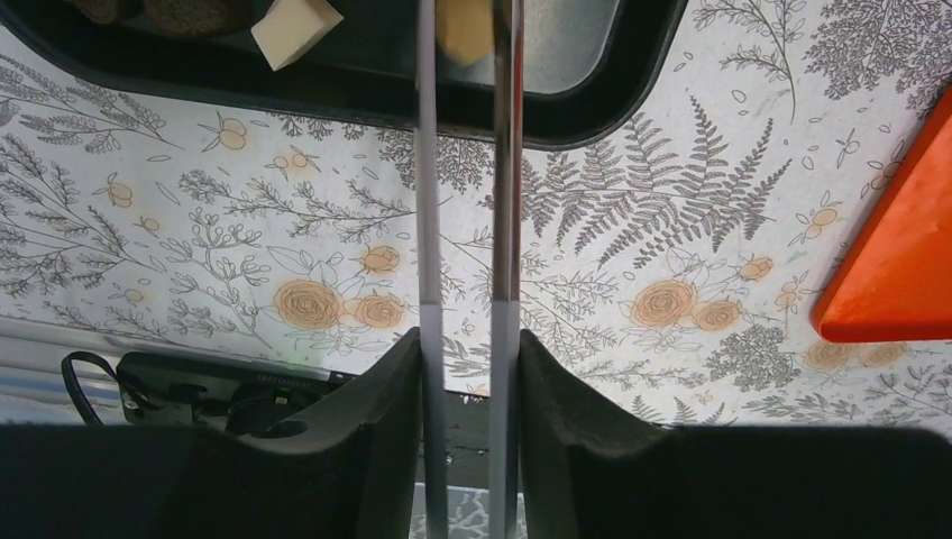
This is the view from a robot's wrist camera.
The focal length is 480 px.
Which way must you shift to be aligned with the black tray seen at (596,39): left or right? Right.
Project the fingertip-to-black tray seen at (596,39) vector onto the approach axis: how long is it? Answer in cm. 12.2 cm.
